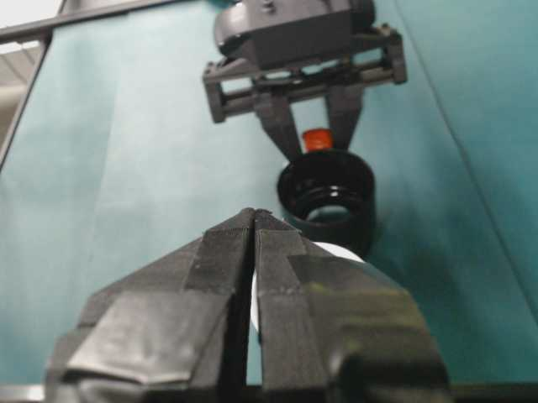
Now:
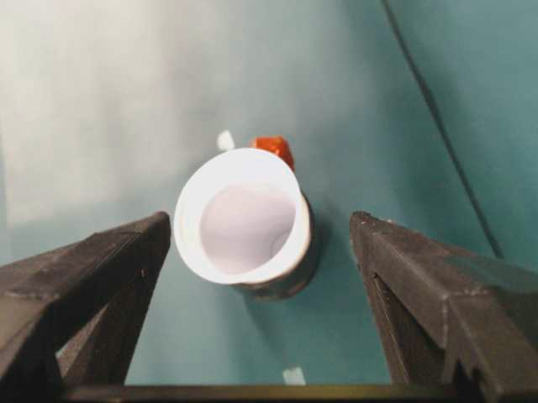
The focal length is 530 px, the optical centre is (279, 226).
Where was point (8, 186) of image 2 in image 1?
[104, 181]
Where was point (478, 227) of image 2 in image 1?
[497, 245]
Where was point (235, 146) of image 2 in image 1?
hidden
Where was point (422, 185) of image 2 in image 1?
[450, 211]
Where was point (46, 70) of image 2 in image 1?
[156, 109]
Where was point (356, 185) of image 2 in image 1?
[394, 206]
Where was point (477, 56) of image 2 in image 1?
[505, 128]
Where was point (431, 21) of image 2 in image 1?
[469, 103]
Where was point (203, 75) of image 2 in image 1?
hidden
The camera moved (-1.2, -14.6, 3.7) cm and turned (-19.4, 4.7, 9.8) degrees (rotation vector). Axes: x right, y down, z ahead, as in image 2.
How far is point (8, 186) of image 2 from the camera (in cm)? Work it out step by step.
Match in image 1: (104, 181)
Lens distortion: small
Corrected for the turn = (104, 181) rotated by (19.4, -4.7, -9.8) degrees = (15, 23)
Shift in y = 23 − 186 = -163 px
Pixels from centre = 23 − 226 = -203 px
Depth = (focal length × move down − pixels from centre × move ahead) ÷ shift = (530 × (-14.6) − (-203) × 3.7) ÷ (-163) = (-7738 − (-751.1)) ÷ (-163) = -6986.9 ÷ (-163) = 42.9 cm
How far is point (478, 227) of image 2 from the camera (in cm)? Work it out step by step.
Match in image 1: (497, 245)
Lens distortion: small
Corrected for the turn = (497, 245) rotated by (19.4, -4.7, -9.8) degrees = (443, 28)
Shift in y = 28 − 227 = -199 px
Pixels from centre = 28 − 226 = -198 px
Depth = (focal length × move down − pixels from centre × move ahead) ÷ shift = (530 × (-14.6) − (-198) × 3.7) ÷ (-199) = (-7738 − (-732.6)) ÷ (-199) = -7005.4 ÷ (-199) = 35.2 cm
